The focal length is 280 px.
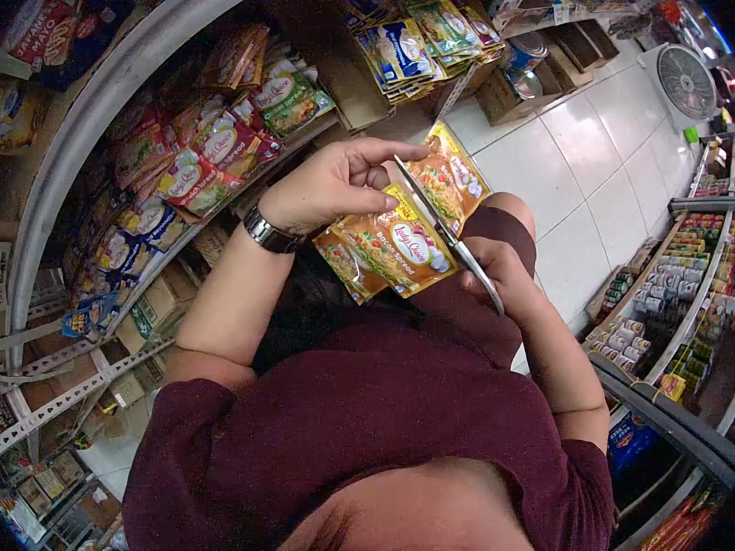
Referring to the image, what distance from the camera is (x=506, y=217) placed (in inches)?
16.85

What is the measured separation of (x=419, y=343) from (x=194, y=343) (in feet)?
0.932

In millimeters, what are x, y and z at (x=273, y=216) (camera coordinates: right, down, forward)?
(-78, -49, 222)

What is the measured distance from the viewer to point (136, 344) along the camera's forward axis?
0.523 meters

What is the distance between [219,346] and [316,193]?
0.578 feet

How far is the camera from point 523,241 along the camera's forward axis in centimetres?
42.1

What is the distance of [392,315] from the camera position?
375 millimetres

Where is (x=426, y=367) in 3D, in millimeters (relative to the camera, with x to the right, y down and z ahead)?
(81, 127, 368)

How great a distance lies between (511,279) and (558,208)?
3.003 ft

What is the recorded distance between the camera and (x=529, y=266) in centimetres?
42.3

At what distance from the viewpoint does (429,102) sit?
82.9cm

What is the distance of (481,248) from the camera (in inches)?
10.48

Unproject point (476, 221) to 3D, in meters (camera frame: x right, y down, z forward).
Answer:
(0.183, -0.090, 0.441)

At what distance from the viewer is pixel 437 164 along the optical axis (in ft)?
0.798

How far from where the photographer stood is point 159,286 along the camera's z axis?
20.89 inches
